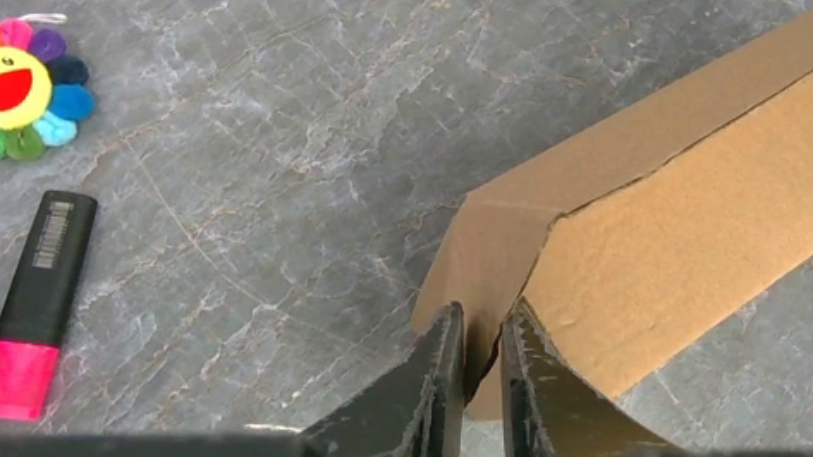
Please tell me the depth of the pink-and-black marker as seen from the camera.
300 mm
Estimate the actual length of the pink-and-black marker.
104 mm
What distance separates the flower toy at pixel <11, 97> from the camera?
320 mm
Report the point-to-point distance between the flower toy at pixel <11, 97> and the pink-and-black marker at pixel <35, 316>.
108 mm
